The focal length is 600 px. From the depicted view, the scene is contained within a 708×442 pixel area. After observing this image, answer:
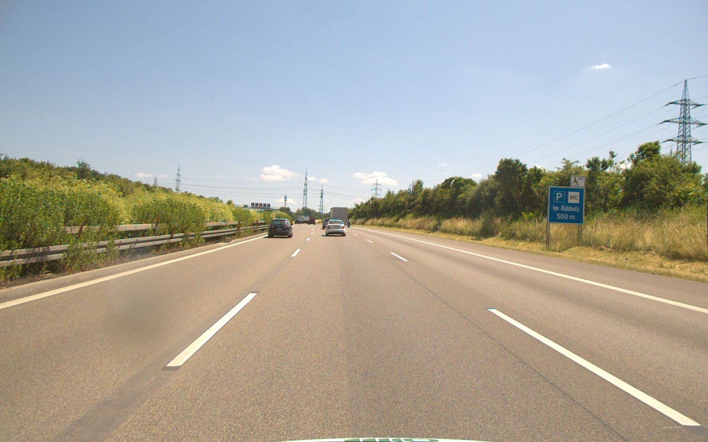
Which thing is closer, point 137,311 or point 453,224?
point 137,311

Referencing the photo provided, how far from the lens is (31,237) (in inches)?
491

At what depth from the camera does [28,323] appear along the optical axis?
860 centimetres

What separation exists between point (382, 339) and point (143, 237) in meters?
15.8

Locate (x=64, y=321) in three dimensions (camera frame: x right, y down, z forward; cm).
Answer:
(-433, 146, 874)

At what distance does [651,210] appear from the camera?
30.6m

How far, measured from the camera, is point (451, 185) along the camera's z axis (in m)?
77.3

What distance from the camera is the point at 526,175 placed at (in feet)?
166

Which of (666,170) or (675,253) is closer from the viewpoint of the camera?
(675,253)

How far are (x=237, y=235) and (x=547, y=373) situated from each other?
34906 mm

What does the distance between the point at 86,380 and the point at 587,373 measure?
491 centimetres

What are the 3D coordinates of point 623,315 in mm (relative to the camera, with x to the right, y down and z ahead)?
(4462, 1586, 10062)

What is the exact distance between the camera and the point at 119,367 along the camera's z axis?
6151mm

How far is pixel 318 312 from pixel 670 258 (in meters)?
19.1

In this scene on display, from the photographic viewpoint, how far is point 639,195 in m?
33.6

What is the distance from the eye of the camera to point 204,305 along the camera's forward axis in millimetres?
10435

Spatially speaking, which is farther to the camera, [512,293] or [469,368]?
[512,293]

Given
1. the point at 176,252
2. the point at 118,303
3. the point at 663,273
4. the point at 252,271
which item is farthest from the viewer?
the point at 176,252

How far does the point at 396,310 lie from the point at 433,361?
3.60m

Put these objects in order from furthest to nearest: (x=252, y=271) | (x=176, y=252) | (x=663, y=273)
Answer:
1. (x=176, y=252)
2. (x=663, y=273)
3. (x=252, y=271)

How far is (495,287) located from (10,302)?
10.00 m

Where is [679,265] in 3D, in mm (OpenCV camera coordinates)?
(11869, 1698, 22143)

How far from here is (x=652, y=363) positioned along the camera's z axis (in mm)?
6594
